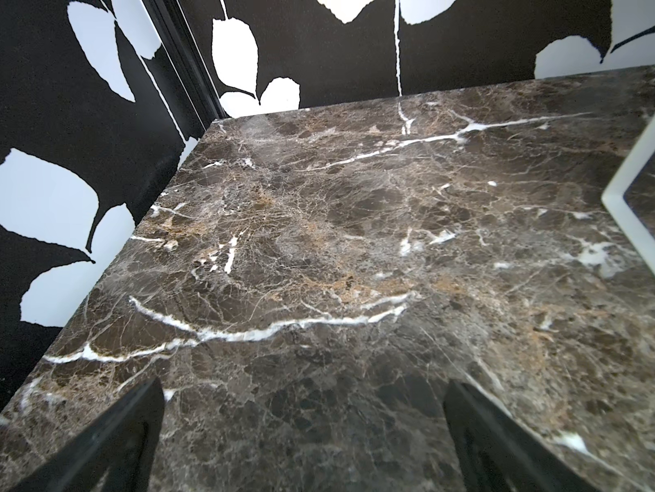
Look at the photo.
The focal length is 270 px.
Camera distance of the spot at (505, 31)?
Close to 33 cm.

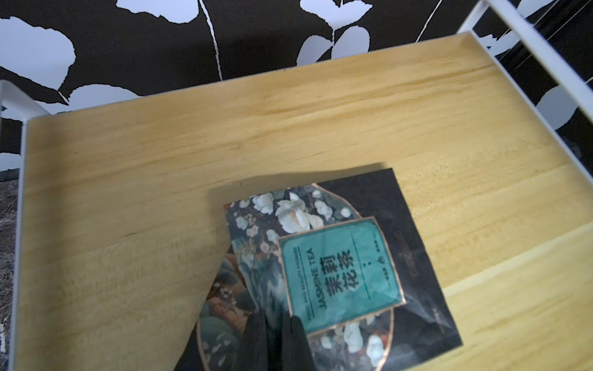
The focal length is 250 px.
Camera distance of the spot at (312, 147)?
Close to 14 cm.

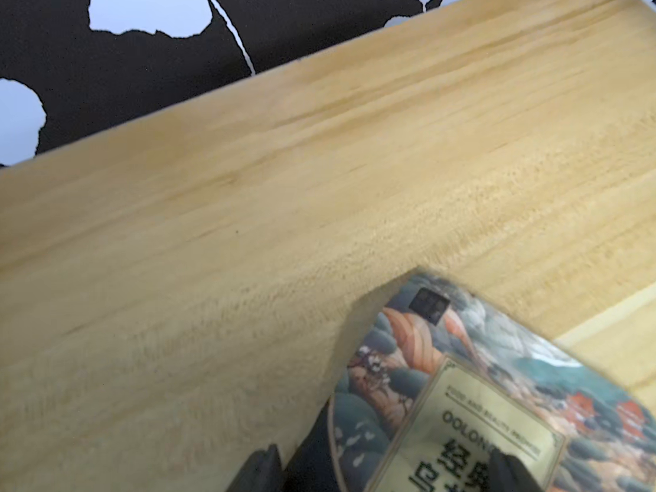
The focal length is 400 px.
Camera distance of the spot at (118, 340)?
Close to 13 cm.

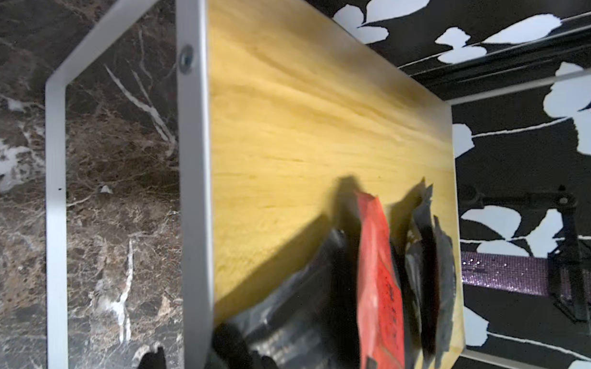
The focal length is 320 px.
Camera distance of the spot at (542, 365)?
Close to 71 cm.

